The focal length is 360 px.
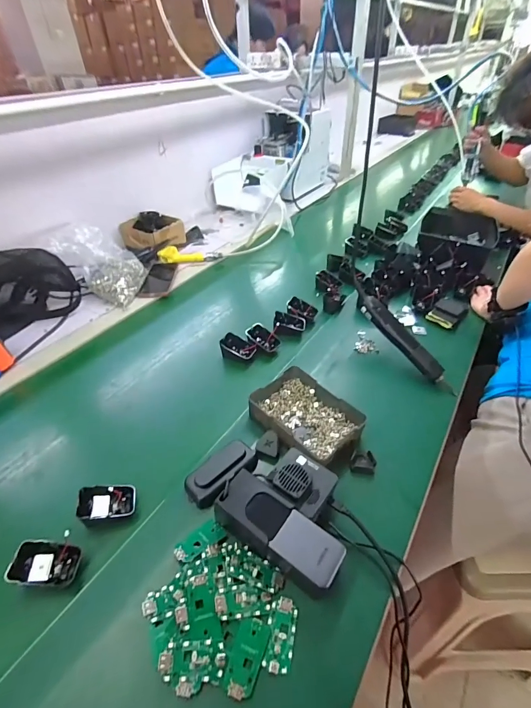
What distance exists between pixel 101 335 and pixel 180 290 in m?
0.23

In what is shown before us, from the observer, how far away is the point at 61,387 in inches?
31.19

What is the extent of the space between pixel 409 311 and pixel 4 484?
3.142 ft

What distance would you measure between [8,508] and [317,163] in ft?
4.95

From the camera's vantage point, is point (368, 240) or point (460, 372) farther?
point (368, 240)

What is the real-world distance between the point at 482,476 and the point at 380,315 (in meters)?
0.33

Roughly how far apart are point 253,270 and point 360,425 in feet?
2.34

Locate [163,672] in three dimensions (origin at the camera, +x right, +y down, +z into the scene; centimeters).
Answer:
(-10.0, 31.0, 34.7)

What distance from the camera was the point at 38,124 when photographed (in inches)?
41.67

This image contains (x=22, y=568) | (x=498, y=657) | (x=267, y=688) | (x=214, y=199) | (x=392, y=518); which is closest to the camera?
(x=267, y=688)

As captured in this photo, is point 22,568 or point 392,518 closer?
point 22,568

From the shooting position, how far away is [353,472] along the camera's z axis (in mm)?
525

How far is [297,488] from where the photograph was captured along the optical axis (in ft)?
1.46

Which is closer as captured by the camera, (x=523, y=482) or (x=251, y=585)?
(x=251, y=585)

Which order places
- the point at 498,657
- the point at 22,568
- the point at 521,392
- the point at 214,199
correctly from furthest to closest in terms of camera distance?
the point at 214,199 > the point at 498,657 > the point at 521,392 > the point at 22,568

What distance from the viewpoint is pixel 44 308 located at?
867mm

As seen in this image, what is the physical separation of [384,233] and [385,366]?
0.66 meters

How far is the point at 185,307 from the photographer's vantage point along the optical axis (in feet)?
3.15

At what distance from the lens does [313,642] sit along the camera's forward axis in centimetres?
37.4

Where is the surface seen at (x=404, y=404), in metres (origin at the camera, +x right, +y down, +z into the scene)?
(0.267, 0.096, 0.679)

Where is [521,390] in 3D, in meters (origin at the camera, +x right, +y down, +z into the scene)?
(0.452, 0.065, 0.628)

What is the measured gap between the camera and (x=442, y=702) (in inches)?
34.27

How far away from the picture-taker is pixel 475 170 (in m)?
1.29
